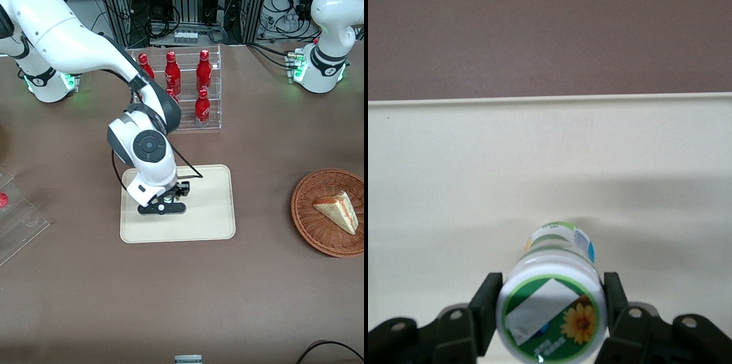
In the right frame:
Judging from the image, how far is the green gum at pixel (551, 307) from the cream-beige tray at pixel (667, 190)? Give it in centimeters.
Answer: 16.6
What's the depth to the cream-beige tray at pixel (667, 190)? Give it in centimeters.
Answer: 25.4
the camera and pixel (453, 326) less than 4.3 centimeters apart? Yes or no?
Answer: No.
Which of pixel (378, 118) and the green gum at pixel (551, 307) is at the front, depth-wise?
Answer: green gum at pixel (551, 307)
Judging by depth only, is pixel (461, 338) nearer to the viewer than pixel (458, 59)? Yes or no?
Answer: Yes.
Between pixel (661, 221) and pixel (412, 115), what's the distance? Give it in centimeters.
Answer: 24.2
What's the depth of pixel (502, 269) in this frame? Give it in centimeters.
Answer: 28.1
